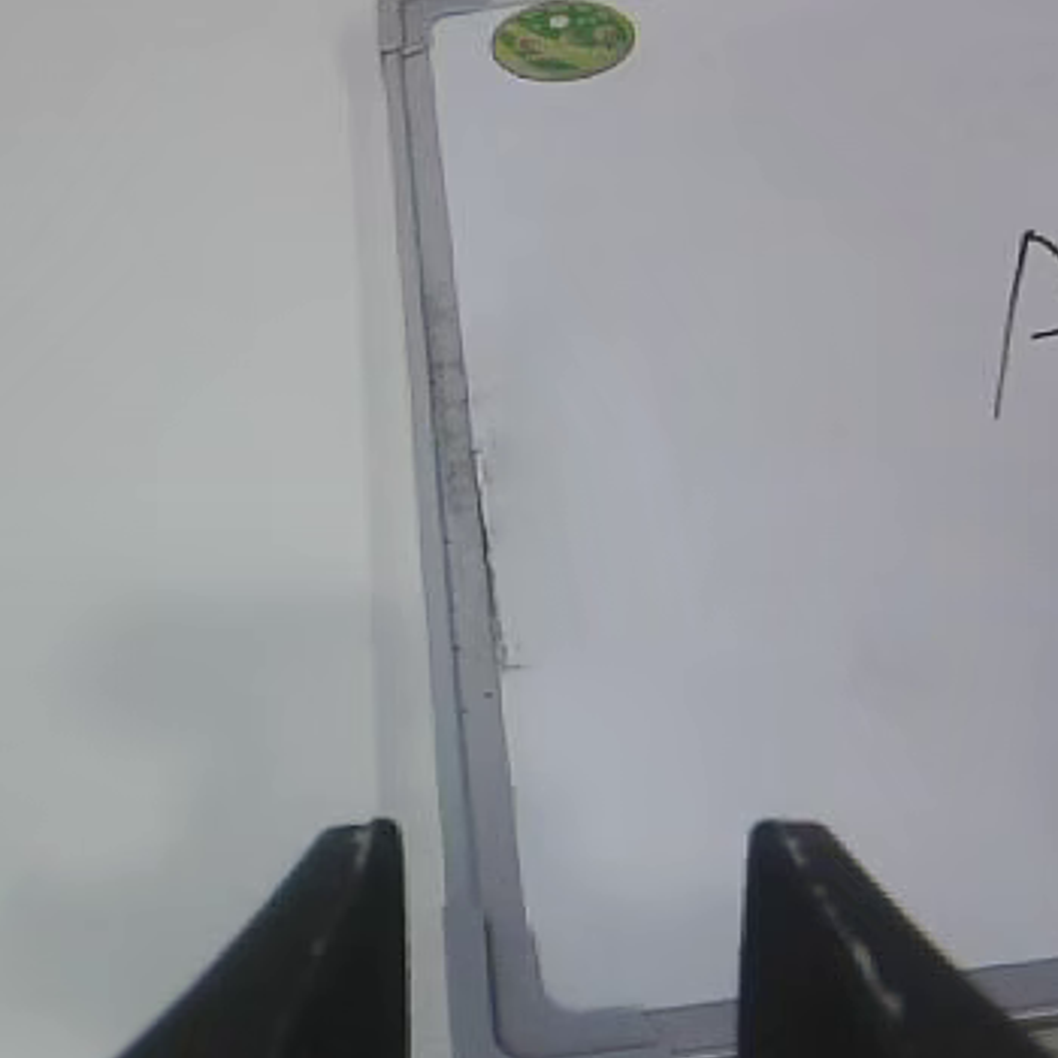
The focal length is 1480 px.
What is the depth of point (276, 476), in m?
0.440
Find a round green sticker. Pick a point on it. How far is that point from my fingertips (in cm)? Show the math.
Where the fingertips would meet: at (573, 934), depth ≈ 12.0 cm
Round green sticker: at (566, 40), depth ≈ 56.8 cm
Ahead = object depth - fingertip depth = 56.8 - 12.0 = 44.8 cm
Right of the fingertips ≈ 0.6 cm
Down from the fingertips ≈ -22.3 cm
Straight-line distance = √(ahead² + right² + down²) = √(44.8² + 0.6² + (-22.3)²) = 50.0 cm
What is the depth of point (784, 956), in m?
0.101
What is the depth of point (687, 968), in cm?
32.5
